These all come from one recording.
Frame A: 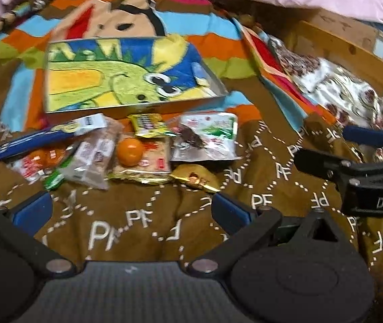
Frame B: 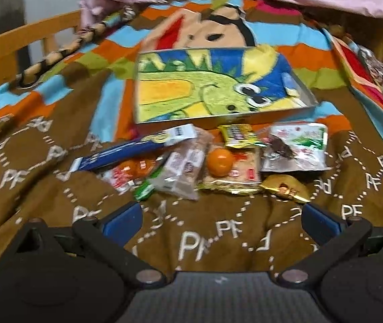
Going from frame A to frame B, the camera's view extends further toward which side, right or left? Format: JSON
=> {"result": "left"}
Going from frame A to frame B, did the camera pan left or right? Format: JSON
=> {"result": "left"}
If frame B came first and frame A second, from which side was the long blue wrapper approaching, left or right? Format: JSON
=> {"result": "right"}
